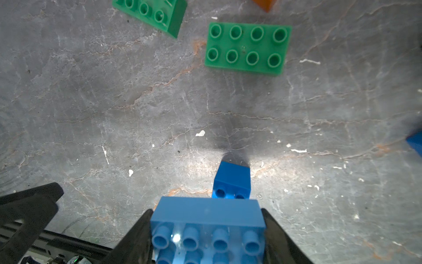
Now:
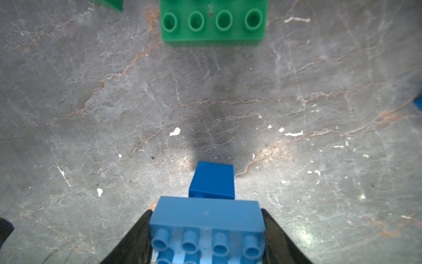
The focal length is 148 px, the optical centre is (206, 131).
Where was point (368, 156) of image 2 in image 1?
[363, 181]
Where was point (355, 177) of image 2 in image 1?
[350, 197]
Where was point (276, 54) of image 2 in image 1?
[290, 85]
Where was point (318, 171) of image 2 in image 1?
[317, 187]
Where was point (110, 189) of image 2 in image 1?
[140, 172]
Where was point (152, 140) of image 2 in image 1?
[181, 137]
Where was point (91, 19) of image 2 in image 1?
[152, 41]
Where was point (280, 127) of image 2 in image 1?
[287, 143]
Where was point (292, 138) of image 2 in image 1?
[297, 154]
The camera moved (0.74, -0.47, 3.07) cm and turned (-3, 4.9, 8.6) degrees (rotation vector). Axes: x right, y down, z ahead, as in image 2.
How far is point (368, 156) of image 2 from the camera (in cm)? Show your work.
In image 1: (363, 181)
Lens distortion: small
With the camera's turn undone = (363, 181) rotated by (3, -4.9, -8.6) degrees = (341, 148)
Disparity in x = 341 - 368 = -27 px
Pixels from centre = 341 - 206 = 135 px
Depth = (focal length · move right - pixels from centre · move ahead) / disparity = (148 · 0.74 - 135 · 3.07) / (-27) = (109.52 - 414.45) / (-27) = -304.93 / (-27) = 11.3 cm
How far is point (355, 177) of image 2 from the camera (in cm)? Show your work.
In image 1: (350, 197)
Lens distortion: small, but non-square pixels can throw off triangulation
Depth by eye ≈ 12.0 cm
